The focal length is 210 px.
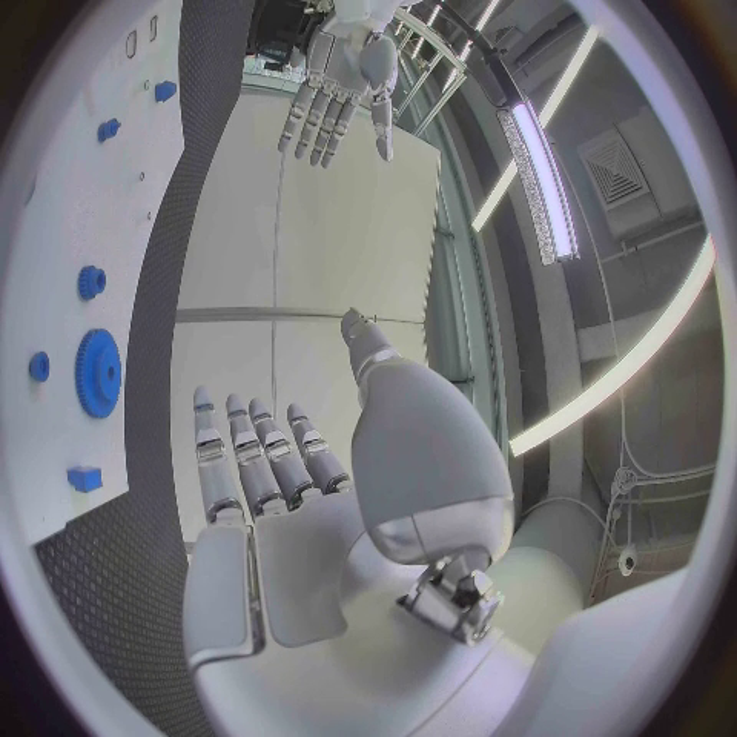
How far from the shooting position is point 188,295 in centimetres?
70.9

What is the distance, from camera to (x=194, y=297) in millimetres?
723

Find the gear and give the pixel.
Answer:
[97, 373]
